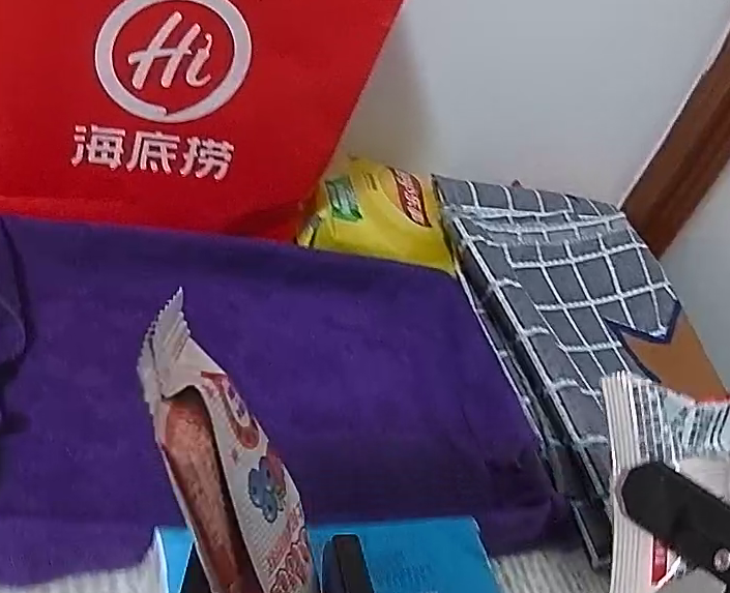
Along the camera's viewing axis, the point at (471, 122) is 579 millimeters out.
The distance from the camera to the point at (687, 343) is 558 millimeters.
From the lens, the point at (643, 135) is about 670 millimeters away.
